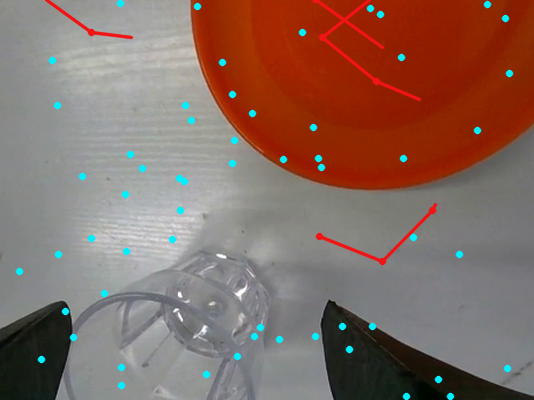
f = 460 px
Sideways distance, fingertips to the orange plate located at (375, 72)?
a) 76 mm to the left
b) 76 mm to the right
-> b
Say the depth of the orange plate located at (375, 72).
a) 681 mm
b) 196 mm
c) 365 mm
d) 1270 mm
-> b
